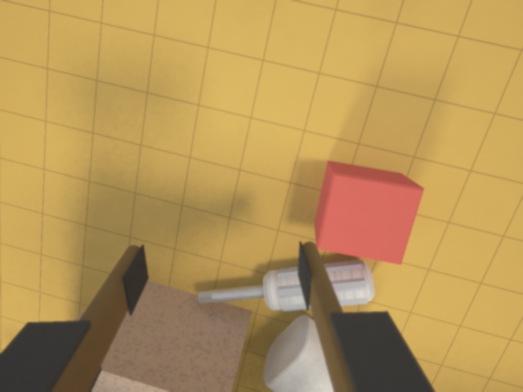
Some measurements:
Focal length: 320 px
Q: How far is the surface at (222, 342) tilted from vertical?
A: About 0°
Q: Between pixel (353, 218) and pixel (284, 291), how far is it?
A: About 2.6 in
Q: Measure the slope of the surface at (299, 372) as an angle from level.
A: About 1°
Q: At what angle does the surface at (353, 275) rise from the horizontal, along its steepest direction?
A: About 52°
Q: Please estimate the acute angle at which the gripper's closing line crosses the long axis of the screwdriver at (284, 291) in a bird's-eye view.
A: About 11°
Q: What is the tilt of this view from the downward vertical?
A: About 17°
